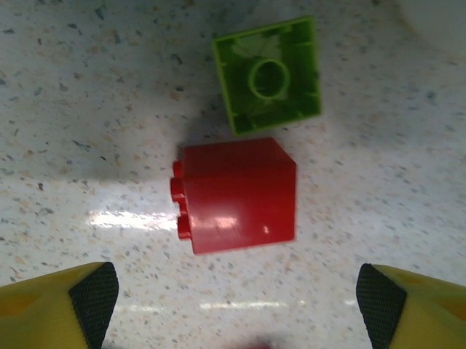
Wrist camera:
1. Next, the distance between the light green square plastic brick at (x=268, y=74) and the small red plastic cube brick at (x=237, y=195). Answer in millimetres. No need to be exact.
44
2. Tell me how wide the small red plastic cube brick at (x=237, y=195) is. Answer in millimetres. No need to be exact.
41
